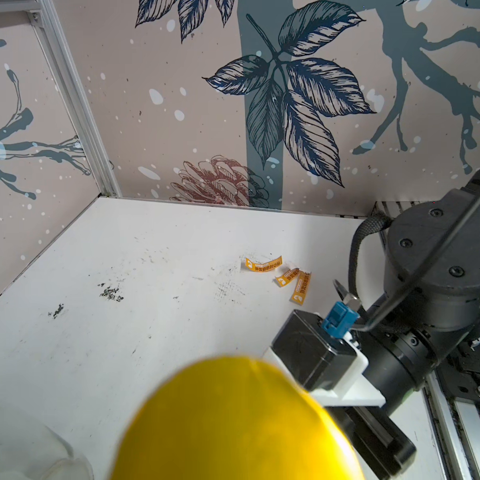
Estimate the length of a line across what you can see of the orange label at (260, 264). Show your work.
Actual span ≈ 6.8 cm
Opposite edges: (246, 265), (282, 263)
Span in the image = √((282 - 246)² + (265 - 263)²) = 36 px
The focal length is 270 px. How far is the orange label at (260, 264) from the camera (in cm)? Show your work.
Distance from the camera = focal length × actual span / span in the image = 270 × 6.8 / 36 = 51.0 cm
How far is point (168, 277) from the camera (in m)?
0.52
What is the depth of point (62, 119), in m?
0.65
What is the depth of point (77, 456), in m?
0.32
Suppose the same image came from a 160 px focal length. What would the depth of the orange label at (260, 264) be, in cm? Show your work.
Distance from the camera = focal length × actual span / span in the image = 160 × 6.8 / 36 = 30.2 cm
